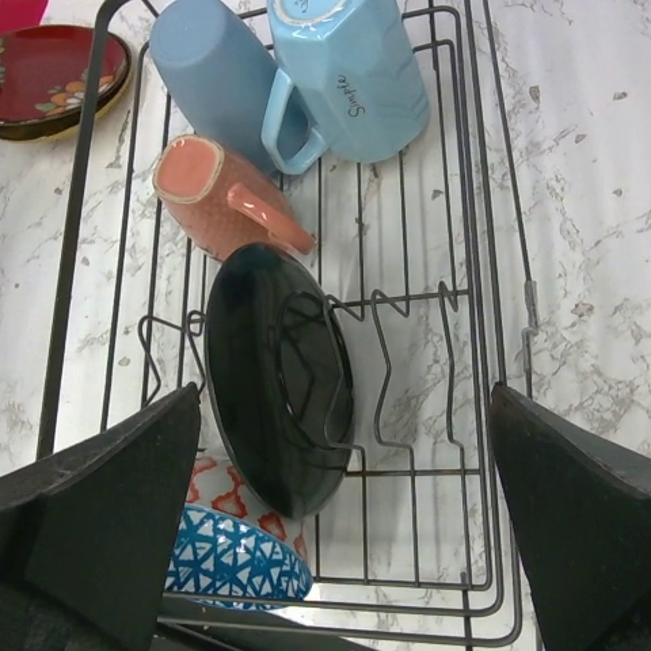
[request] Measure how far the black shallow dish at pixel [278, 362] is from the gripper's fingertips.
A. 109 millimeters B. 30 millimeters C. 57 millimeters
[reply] A.
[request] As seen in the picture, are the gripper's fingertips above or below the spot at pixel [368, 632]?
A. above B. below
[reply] A.
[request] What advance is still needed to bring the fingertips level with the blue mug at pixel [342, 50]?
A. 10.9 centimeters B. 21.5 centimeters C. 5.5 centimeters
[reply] B.
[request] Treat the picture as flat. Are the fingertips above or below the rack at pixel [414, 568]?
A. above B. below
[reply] A.
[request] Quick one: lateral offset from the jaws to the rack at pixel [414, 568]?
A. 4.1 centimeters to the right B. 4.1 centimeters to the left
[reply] A.
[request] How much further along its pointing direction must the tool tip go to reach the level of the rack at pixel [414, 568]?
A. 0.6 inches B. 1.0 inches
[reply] A.
